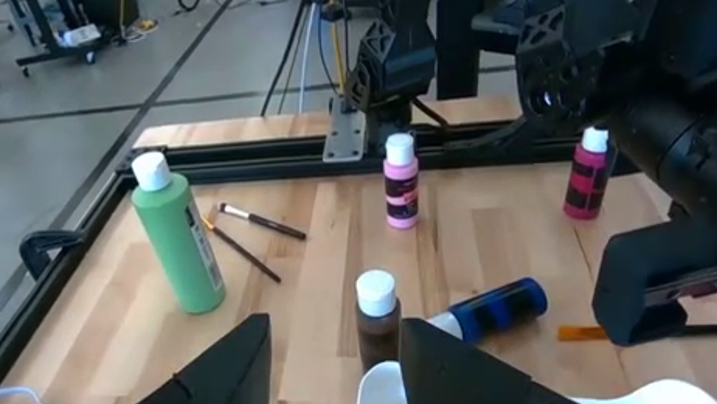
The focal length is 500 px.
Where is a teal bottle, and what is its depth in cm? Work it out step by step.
Pixel: (163, 199)
Opposite edges: (151, 241), (201, 223)
Apparent span = sqrt((201 - 151)^2 + (241 - 223)^2) = 53 px
Physical span ≈ 4.6 cm
Depth = focal length * physical span / apparent span = 500 * 4.6 / 53 = 43.4 cm
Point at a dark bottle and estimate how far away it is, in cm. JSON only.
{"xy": [376, 283], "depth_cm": 35.2}
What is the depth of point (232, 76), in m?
3.071
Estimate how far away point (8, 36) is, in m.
4.420
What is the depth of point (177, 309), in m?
0.506
